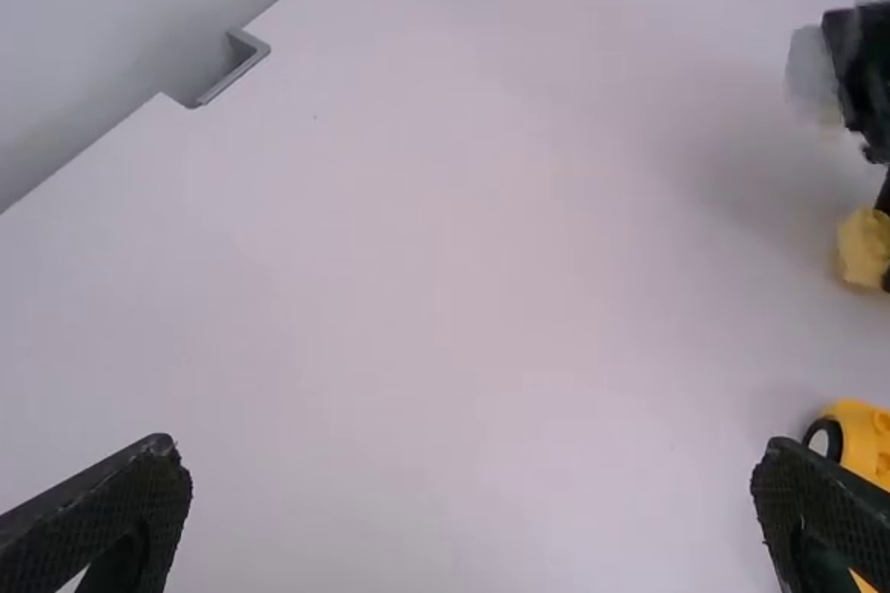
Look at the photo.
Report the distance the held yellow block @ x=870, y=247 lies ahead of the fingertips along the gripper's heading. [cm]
18.3
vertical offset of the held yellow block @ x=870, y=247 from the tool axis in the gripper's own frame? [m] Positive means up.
-0.047
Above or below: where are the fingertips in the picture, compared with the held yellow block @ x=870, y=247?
below
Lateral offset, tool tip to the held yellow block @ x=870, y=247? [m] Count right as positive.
+0.193
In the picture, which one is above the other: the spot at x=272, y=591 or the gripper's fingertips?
the gripper's fingertips
